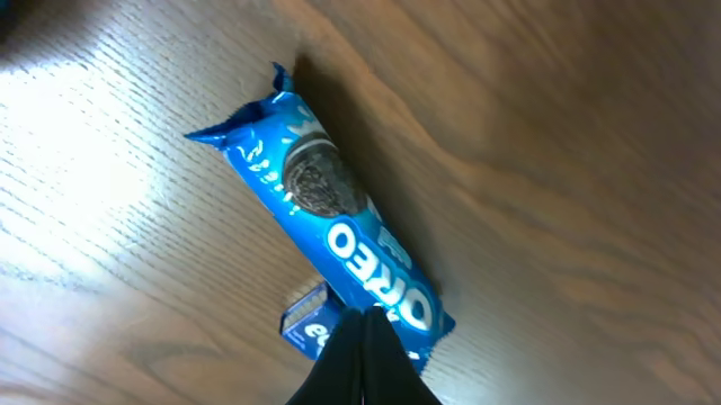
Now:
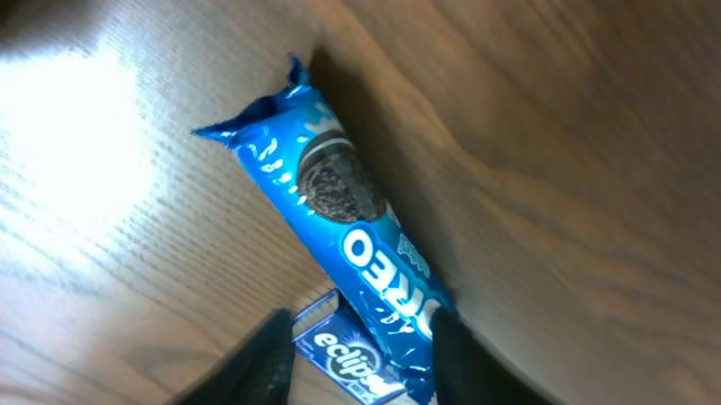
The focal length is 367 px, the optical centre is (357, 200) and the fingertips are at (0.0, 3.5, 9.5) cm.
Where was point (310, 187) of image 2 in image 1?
[295, 184]
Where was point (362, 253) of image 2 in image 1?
[345, 245]
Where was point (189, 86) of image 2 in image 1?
[182, 93]
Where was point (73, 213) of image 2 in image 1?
[73, 215]
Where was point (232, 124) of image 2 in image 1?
[222, 128]
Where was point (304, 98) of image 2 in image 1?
[288, 103]
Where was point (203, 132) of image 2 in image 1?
[195, 136]
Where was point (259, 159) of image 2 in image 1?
[248, 159]
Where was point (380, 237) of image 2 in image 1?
[362, 230]
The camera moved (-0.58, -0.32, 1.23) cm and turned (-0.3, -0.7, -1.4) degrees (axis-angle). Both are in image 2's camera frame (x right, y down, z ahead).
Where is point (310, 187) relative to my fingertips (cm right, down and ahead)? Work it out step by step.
Same point in image 1: (295, 184)
Lens distortion: small
Without the rotation = (295, 184) rotated by (0.3, 0.7, 1.4) degrees = (300, 181)
Parallax in x = 300 - 310 = -10 px
Pixels from centre = 300 - 357 = -57 px
Depth = (focal length * move right - pixels from centre * move ahead) / parallax = (367 * (-0.58) - (-57) * 1.23) / (-10) = (-212.86 - (-70.11)) / (-10) = -142.75 / (-10) = 14.3 cm
Right of the camera = (x - centre x) * depth / focal length = (310 - 357) * 14.3 / 367 = -1.8 cm
Down from the camera = (y - centre y) * depth / focal length = (187 - 200) * 14.3 / 367 = -0.5 cm
From the fingertips = (right, down, depth) - fingertips = (-1.8, -0.5, 14.3) - (0.0, 3.5, 9.5) = (-1.8, -4.0, 4.8) cm
Between the fingers? no
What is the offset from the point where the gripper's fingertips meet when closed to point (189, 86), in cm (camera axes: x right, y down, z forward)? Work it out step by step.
Same point in image 1: (182, 93)
Lens distortion: small
Without the rotation = (182, 93) rotated by (0.3, 0.7, 1.4) degrees = (190, 87)
Parallax in x = 190 - 189 = 1 px, too small to triangulate
Depth by eye: about 16.3 cm
Right of the camera = (x - centre x) * depth / focal length = (189 - 357) * 16.3 / 367 = -7.5 cm
Down from the camera = (y - centre y) * depth / focal length = (86 - 200) * 16.3 / 367 = -5.1 cm
From the fingertips = (right, down, depth) - fingertips = (-7.5, -5.1, 16.3) - (0.0, 3.5, 9.5) = (-7.5, -8.6, 6.8) cm
Between the fingers? no
